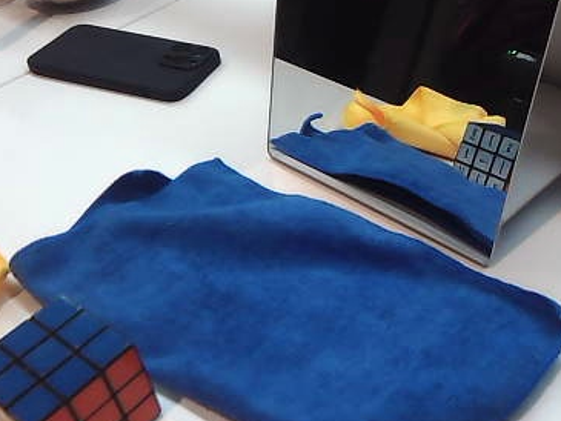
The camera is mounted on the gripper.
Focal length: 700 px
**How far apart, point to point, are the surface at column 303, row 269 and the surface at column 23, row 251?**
0.173 metres

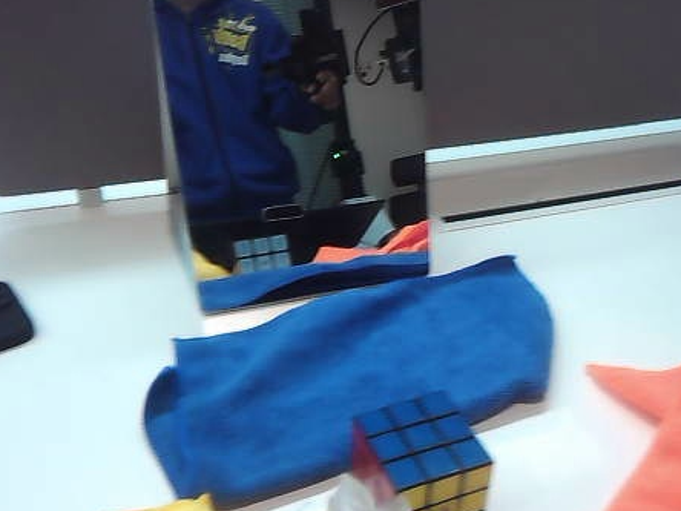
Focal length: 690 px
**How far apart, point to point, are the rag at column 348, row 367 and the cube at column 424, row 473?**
0.152 metres

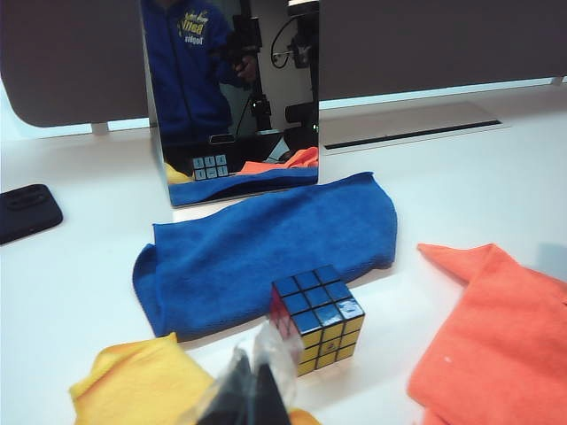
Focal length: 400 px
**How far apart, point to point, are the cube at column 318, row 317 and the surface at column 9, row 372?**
0.245 metres

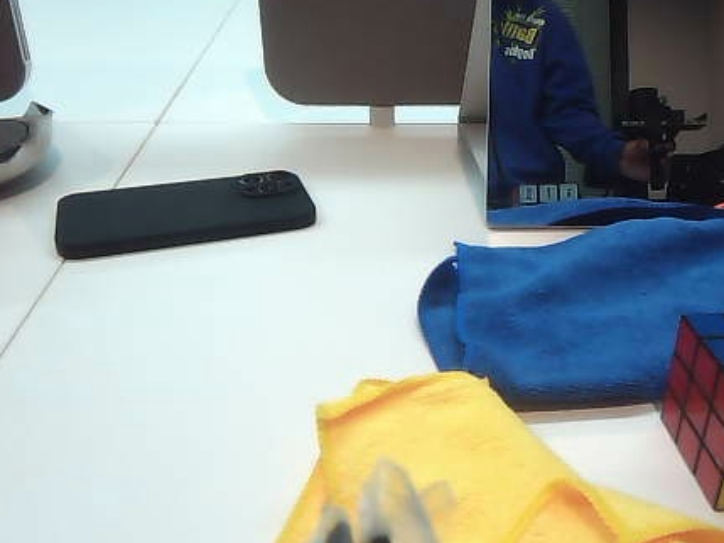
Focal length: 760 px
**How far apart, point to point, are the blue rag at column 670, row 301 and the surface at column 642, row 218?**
0.113 metres

